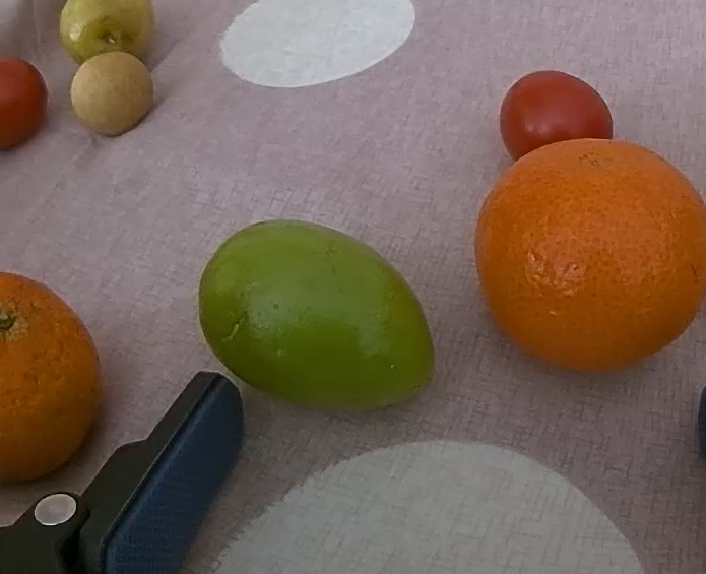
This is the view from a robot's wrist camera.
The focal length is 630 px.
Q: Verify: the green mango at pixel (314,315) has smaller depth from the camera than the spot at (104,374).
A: Yes.
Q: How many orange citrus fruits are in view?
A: Two oranges
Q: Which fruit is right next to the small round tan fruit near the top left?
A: A yellowish-green fruit is right next to the small tan one.
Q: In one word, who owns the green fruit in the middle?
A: Unknown
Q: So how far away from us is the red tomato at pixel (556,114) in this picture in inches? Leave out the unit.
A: 5.4
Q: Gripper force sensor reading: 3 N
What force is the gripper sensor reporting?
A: The gripper force sensor reports 3 N.
